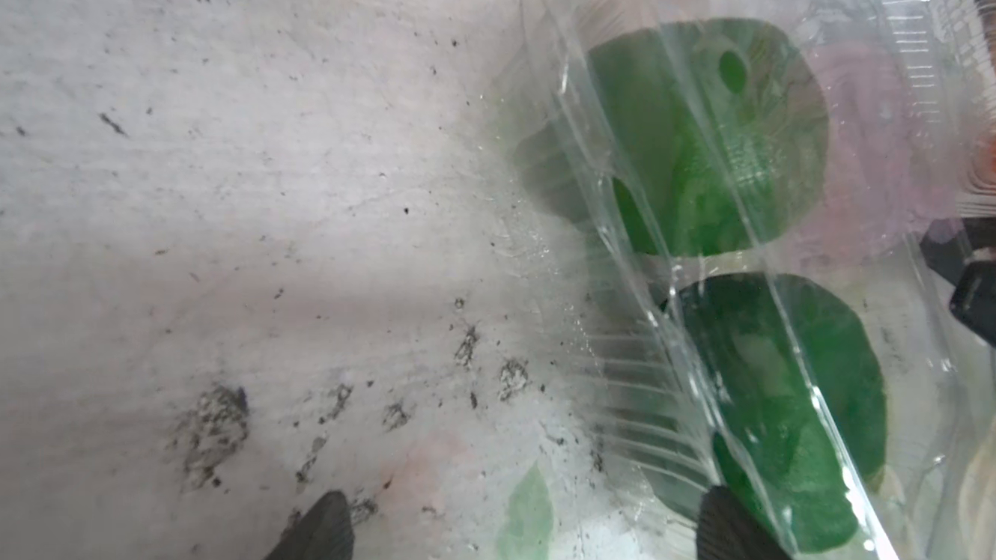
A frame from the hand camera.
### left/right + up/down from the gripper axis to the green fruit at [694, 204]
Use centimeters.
4.0cm to the right, 3.9cm up.

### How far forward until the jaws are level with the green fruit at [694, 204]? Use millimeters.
About 51mm.

